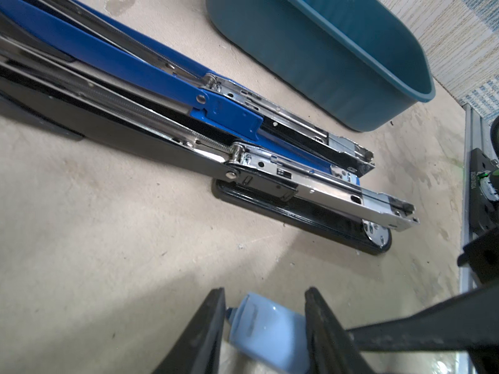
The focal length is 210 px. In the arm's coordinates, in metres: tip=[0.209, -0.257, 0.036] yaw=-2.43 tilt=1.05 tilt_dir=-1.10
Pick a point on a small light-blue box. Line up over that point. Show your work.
Small light-blue box: at (267, 333)
Spot straight below the gripper: (256, 302)
Offset right in the image ≈ 0.004 m
Offset up in the image ≈ -0.012 m
Image right, in the arm's axes = (cos(yaw), sin(yaw)) = (cos(-2.43), sin(-2.43)) = (-0.757, -0.653)
Image up, in the arm's axes = (-sin(yaw), cos(yaw)) = (0.653, -0.757)
Move = offset right * image right + offset up * image up = 0.004 * (-0.757, -0.653) + (-0.012) * (0.653, -0.757) = (-0.011, 0.006) m
New position = tip + move = (0.209, -0.257) + (-0.011, 0.006) = (0.198, -0.251) m
Distance to move = sqrt((-0.011)^2 + 0.006^2) = 0.013 m
Already lined up (within 0.02 m)? 0.013 < 0.02, so yes
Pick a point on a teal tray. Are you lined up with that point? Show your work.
Teal tray: at (332, 64)
Spot straight below the gripper: (256, 302)
Offset right in the image ≈ 0.058 m
Offset up in the image ≈ 0.168 m
Image right, in the arm's axes = (cos(yaw), sin(yaw)) = (cos(-2.43), sin(-2.43)) = (-0.757, -0.653)
Image up, in the arm's axes = (-sin(yaw), cos(yaw)) = (0.653, -0.757)
Move = offset right * image right + offset up * image up = 0.058 * (-0.757, -0.653) + 0.168 * (0.653, -0.757) = (0.066, -0.165) m
New position = tip + move = (0.209, -0.257) + (0.066, -0.165) = (0.275, -0.422) m
Distance to move = sqrt(0.066^2 + (-0.165)^2) = 0.178 m
Lined up (within 0.02 m)? 0.178 >= 0.02, so no
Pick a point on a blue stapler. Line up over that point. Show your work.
Blue stapler: at (225, 107)
Spot straight below the gripper: (256, 302)
Offset right in the image ≈ -0.025 m
Offset up in the image ≈ 0.106 m
Image right, in the arm's axes = (cos(yaw), sin(yaw)) = (cos(-2.43), sin(-2.43)) = (-0.757, -0.653)
Image up, in the arm's axes = (-sin(yaw), cos(yaw)) = (0.653, -0.757)
Move = offset right * image right + offset up * image up = -0.025 * (-0.757, -0.653) + 0.106 * (0.653, -0.757) = (0.088, -0.064) m
New position = tip + move = (0.209, -0.257) + (0.088, -0.064) = (0.297, -0.321) m
Distance to move = sqrt(0.088^2 + (-0.064)^2) = 0.109 m
Already lined up (within 0.02 m)? 0.109 >= 0.02, so no
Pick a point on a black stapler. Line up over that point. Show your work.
Black stapler: at (302, 190)
Spot straight below the gripper: (256, 302)
Offset right in the image ≈ 0.029 m
Offset up in the image ≈ 0.058 m
Image right, in the arm's axes = (cos(yaw), sin(yaw)) = (cos(-2.43), sin(-2.43)) = (-0.757, -0.653)
Image up, in the arm's axes = (-sin(yaw), cos(yaw)) = (0.653, -0.757)
Move = offset right * image right + offset up * image up = 0.029 * (-0.757, -0.653) + 0.058 * (0.653, -0.757) = (0.016, -0.063) m
New position = tip + move = (0.209, -0.257) + (0.016, -0.063) = (0.225, -0.320) m
Distance to move = sqrt(0.016^2 + (-0.063)^2) = 0.065 m
Already lined up (within 0.02 m)? 0.065 >= 0.02, so no
